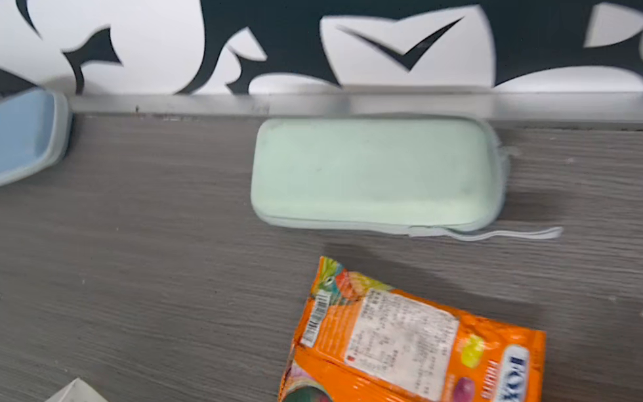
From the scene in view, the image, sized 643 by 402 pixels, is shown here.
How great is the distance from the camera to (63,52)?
43.7 cm

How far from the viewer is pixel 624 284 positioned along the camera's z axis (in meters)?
0.26

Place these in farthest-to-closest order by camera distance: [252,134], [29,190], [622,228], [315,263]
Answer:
[29,190] → [252,134] → [315,263] → [622,228]

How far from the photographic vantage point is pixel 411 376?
264 millimetres

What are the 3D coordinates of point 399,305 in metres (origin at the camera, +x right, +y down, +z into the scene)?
(0.049, 0.063, 0.284)

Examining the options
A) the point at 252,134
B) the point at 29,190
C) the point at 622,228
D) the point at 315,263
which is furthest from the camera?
the point at 29,190

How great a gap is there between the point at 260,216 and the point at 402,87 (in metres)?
0.15

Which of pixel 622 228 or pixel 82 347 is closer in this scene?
pixel 622 228

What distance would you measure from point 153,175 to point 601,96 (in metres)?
0.38

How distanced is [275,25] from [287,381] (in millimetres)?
237

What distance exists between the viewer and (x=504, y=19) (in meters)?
0.27

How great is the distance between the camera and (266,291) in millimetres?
342

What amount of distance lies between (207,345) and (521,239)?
0.24 m

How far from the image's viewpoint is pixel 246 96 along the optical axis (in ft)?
1.41

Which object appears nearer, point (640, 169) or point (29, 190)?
point (640, 169)

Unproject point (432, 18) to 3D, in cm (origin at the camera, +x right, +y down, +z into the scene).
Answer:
(7.2, -11.2, 28.6)

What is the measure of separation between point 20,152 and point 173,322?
239mm

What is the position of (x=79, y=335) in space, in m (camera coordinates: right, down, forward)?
(-0.214, 0.111, 0.394)

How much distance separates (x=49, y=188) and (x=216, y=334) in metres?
0.26

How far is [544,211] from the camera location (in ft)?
0.94

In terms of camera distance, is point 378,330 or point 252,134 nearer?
point 378,330

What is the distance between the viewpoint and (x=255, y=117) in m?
0.40

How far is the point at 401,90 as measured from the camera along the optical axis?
365 millimetres
